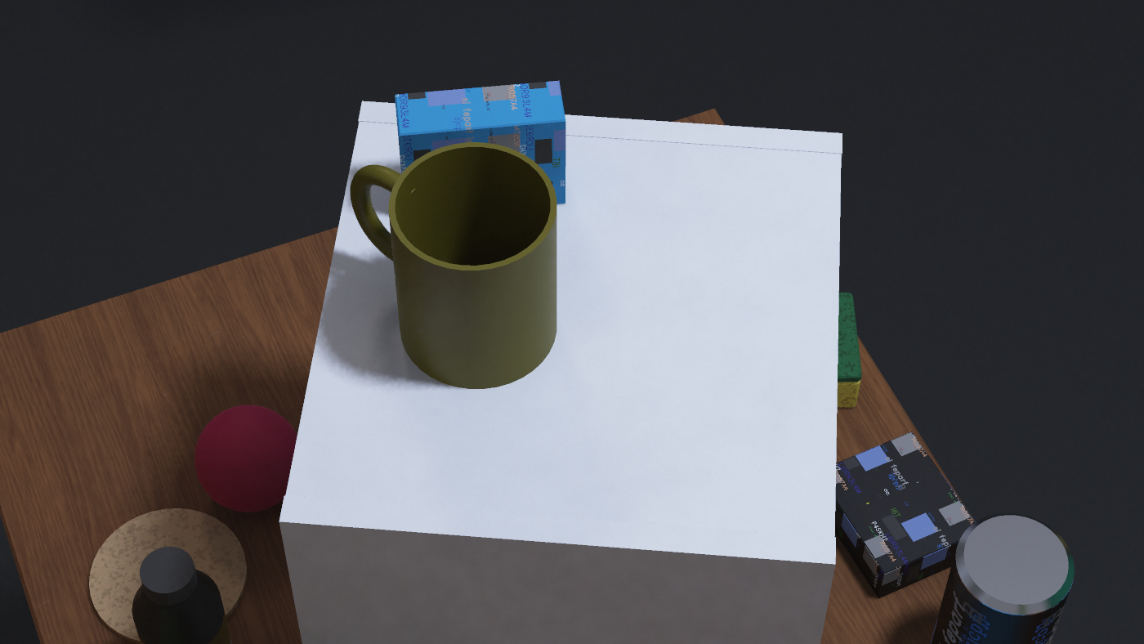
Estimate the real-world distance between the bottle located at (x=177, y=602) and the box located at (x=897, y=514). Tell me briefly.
Estimated: 0.44 m.
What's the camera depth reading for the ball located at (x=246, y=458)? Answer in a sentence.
The depth is 1.34 m.
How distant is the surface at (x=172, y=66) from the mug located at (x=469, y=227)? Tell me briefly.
Best guess: 1.51 m.
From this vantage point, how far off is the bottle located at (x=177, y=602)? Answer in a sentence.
The depth is 1.21 m.
